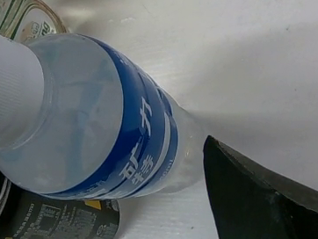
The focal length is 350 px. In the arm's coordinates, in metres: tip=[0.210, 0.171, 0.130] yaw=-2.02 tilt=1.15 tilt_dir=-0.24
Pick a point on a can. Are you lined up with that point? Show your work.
Can: at (47, 221)
Going straight down, the gripper lands at: (103, 148)
Error right in the image: about -0.039 m
Error up in the image: about -0.033 m
Image right, in the arm's axes = (cos(yaw), sin(yaw)) = (cos(-2.02), sin(-2.02)) = (-0.434, -0.901)
Image up, in the arm's axes = (-sin(yaw), cos(yaw)) = (0.901, -0.434)
Move = error right * image right + error up * image up = -0.039 * (-0.434, -0.901) + (-0.033) * (0.901, -0.434) = (-0.013, 0.049) m
New position = tip + move = (0.210, 0.171) + (-0.013, 0.049) = (0.197, 0.220) m
Distance to move = sqrt((-0.013)^2 + 0.049^2) = 0.051 m
Lined up (within 0.02 m)? 0.051 >= 0.02, so no
